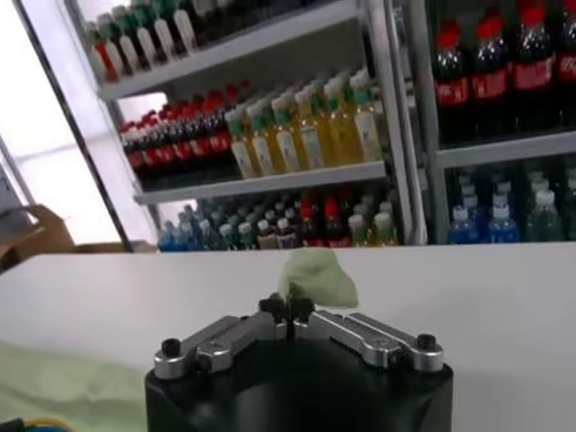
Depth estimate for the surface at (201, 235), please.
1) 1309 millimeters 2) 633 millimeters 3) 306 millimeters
1
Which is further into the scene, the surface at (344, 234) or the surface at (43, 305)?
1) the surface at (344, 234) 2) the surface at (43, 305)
1
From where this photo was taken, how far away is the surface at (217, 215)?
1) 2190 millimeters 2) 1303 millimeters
2
